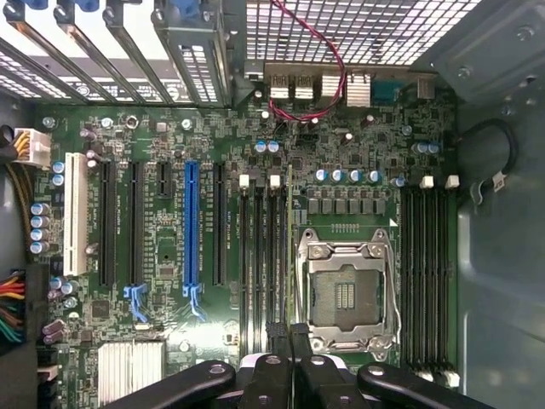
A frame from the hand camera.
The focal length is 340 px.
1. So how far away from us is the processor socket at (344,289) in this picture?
25.7 centimetres
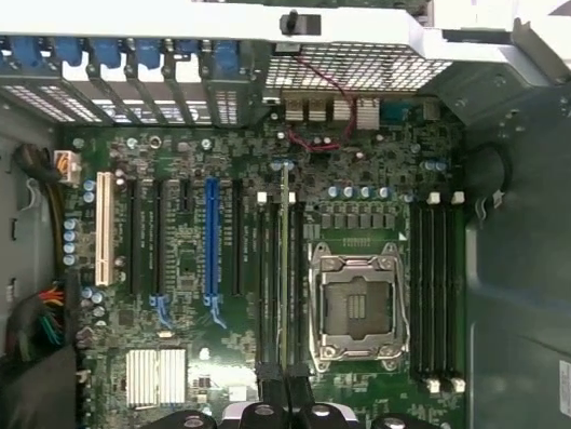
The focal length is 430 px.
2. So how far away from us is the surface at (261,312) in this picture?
33.6 centimetres
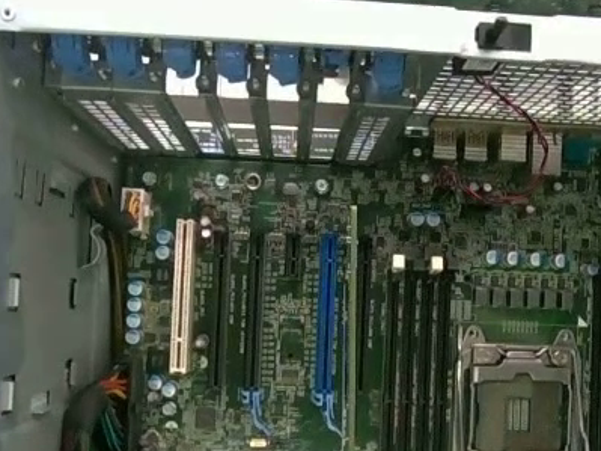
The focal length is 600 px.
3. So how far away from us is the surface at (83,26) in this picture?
20.5 centimetres
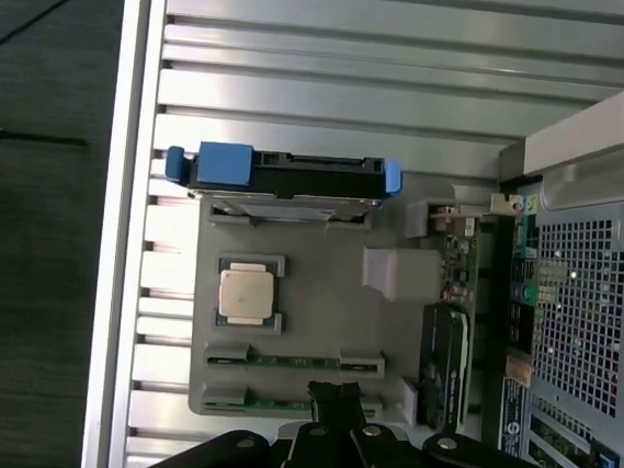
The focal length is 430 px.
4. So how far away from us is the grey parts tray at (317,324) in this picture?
36.2 centimetres
